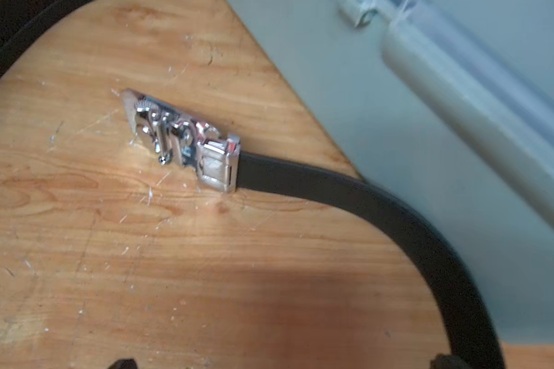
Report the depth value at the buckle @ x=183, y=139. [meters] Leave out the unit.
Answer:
0.189
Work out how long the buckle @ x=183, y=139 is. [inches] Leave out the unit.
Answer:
3.1
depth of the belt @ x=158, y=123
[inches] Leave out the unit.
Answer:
7.4
